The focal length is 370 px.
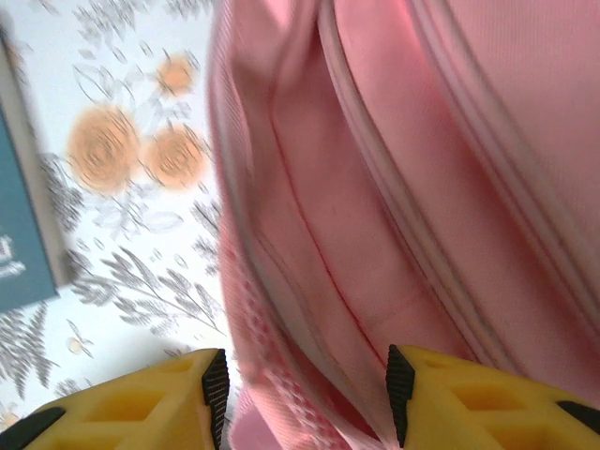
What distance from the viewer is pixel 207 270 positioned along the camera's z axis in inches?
6.71

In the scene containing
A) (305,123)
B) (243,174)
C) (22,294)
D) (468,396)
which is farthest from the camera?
(22,294)

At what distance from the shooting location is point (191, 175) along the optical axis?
0.170 metres

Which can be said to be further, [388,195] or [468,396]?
[388,195]

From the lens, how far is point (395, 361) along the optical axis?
0.087 meters

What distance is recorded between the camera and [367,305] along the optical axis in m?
0.140

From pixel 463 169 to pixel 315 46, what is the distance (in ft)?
0.244

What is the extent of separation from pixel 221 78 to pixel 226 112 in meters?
0.012

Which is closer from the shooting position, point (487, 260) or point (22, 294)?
point (487, 260)

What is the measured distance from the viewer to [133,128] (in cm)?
17.6

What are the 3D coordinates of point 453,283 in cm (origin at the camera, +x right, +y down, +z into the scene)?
(5.5, 2.2, 13.4)

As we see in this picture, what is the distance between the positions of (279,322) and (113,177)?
12.1cm

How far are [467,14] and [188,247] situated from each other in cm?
14.7

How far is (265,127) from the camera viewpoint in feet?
0.446

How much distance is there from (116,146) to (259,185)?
0.311 ft

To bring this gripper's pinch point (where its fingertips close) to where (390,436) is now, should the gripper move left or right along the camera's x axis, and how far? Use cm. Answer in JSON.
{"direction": "right", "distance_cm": 2.6}

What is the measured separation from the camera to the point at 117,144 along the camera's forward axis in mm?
179

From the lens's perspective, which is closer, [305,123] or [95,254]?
[305,123]

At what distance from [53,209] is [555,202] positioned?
0.228 metres

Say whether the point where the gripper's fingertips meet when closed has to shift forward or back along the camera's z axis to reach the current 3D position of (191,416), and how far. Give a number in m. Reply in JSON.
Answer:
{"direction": "back", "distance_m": 0.026}

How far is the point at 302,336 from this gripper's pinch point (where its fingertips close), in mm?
24

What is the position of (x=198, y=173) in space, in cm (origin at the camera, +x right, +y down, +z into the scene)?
(-4.8, -2.3, 16.9)

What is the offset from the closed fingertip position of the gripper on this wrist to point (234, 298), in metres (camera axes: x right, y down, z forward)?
(-0.023, -0.012, 0.026)

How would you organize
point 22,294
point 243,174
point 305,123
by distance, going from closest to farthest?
1. point 243,174
2. point 305,123
3. point 22,294

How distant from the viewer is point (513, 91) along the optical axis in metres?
0.127

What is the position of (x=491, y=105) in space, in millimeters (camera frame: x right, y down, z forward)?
(67, -42, 128)

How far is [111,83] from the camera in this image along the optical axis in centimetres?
17.8
